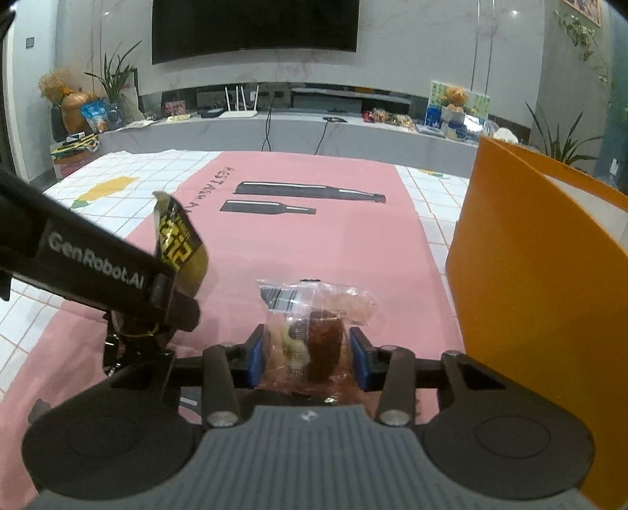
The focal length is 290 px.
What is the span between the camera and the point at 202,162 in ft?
1.380

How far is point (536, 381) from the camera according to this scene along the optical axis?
8.3cm

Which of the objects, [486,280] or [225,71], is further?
[225,71]

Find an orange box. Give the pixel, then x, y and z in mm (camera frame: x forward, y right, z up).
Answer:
(542, 275), at (90, 91, -4)

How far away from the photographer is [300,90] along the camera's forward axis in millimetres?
1450

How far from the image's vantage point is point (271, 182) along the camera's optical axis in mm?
349

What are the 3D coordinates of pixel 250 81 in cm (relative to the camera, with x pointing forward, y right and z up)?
(141.8, -34.2, 104.4)

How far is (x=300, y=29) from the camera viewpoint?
44.82 inches

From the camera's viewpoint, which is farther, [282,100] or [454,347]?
[282,100]

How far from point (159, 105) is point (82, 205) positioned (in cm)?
172.6

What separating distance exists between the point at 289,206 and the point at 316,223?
0.043 m

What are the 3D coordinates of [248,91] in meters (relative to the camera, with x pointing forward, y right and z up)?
(1.415, -0.346, 0.968)

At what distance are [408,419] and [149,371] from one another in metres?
0.074

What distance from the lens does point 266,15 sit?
109.7cm

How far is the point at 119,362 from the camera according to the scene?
4.49 inches

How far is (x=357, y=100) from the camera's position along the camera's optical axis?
145.9 centimetres

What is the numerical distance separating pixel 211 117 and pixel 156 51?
62.5 centimetres

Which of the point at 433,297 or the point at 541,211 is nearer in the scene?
the point at 541,211
